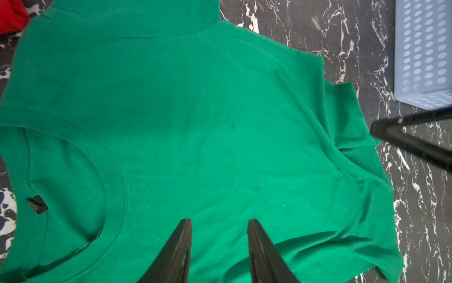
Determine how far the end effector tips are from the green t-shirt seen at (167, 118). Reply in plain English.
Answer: The straight-line distance between the gripper tips and the green t-shirt is 0.148 m.
